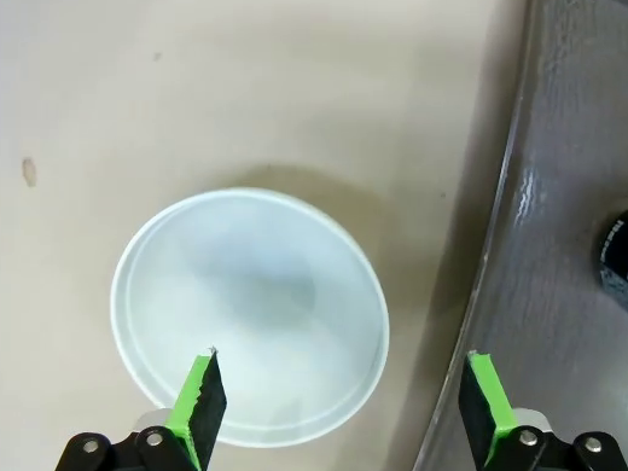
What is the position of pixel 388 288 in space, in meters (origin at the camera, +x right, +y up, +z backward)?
(0.035, -0.025, -0.207)

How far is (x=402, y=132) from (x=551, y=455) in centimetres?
14.2

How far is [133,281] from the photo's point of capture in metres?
0.174

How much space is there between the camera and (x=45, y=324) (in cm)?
23.2

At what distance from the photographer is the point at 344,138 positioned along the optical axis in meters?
0.189

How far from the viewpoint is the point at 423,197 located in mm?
193

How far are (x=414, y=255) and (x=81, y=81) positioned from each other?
7.33 inches

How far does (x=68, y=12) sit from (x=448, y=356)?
0.267m

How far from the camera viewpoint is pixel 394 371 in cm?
22.0

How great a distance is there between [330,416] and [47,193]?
184 mm

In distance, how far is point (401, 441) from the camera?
0.232 m

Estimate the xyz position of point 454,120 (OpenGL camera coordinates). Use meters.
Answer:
(0.062, 0.051, -0.183)

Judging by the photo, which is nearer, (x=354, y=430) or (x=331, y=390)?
(x=331, y=390)

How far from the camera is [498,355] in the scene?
0.207 metres

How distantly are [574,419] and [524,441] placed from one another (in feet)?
0.579

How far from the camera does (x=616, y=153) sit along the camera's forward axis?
0.174m

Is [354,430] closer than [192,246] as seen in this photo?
No

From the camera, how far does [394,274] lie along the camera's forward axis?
0.205 meters

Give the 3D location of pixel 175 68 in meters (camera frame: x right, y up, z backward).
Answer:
(-0.064, 0.077, -0.185)

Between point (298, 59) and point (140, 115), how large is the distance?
79 mm

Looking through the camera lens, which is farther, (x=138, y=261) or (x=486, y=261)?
(x=486, y=261)
